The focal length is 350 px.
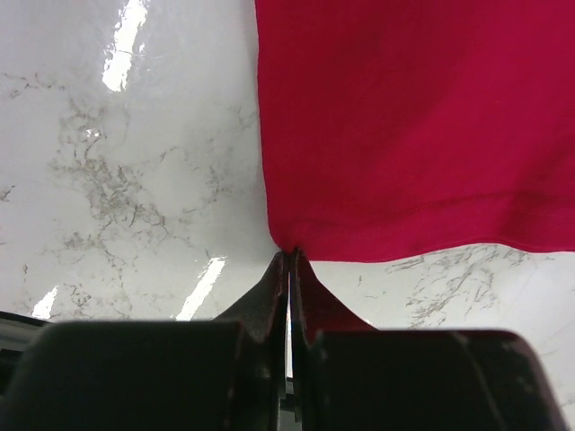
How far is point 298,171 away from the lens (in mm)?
129

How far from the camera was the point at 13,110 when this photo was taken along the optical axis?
10.5 cm

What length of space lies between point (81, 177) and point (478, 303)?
0.197 meters

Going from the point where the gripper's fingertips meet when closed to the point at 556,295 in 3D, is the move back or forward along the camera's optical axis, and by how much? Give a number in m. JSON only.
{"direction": "forward", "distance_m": 0.046}

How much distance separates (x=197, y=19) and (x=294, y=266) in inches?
3.27

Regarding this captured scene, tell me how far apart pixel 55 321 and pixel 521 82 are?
8.24 inches

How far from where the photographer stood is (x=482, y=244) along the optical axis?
0.165 meters

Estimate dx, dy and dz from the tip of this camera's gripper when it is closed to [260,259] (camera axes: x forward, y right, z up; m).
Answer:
(0.002, -0.012, 0.000)

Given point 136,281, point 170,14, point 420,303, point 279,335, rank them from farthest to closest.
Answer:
point 420,303 > point 136,281 > point 170,14 > point 279,335

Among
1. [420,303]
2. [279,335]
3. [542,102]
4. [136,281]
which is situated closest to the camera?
[279,335]

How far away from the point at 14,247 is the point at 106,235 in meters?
0.034

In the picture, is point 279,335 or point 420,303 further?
point 420,303

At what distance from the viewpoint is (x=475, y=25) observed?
10.9 centimetres

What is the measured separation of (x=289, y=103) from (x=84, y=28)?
0.062m

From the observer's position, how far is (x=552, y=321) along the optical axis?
210 millimetres

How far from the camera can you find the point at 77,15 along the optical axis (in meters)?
0.095

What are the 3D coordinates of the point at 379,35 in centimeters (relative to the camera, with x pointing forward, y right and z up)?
(10.6, 2.6, 5.5)

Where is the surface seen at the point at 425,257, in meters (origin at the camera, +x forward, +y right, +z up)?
(0.164, 0.062, -0.019)

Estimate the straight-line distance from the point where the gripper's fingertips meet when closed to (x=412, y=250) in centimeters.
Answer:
5.6

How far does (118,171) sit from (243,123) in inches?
1.83

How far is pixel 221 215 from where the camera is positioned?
0.447 feet

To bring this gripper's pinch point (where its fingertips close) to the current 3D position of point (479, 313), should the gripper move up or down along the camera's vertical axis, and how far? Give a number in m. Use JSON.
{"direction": "down", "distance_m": 0.036}

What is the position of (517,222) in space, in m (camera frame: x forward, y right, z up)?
(0.152, 0.098, -0.002)

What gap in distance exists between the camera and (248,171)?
0.418 ft

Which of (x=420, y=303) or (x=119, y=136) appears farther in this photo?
(x=420, y=303)

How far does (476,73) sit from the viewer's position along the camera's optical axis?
0.117 metres

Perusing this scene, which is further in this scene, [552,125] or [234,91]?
[552,125]
